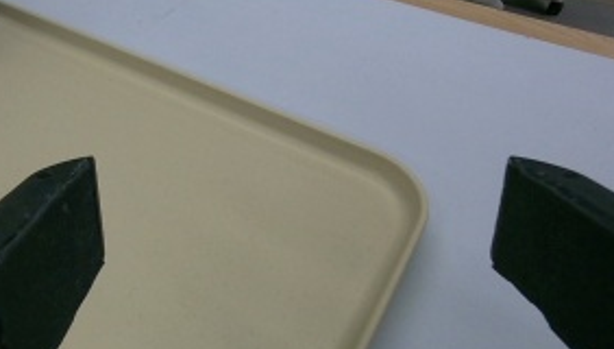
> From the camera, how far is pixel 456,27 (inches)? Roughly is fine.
It's about 15in away.
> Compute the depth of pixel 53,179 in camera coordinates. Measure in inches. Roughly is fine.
3in or so.
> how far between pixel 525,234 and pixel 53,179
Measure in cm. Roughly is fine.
I'd say 9cm.
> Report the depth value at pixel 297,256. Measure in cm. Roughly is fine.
About 19cm.
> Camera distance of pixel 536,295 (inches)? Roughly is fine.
It's roughly 4in from the lens.
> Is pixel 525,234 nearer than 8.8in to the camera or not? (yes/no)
Yes
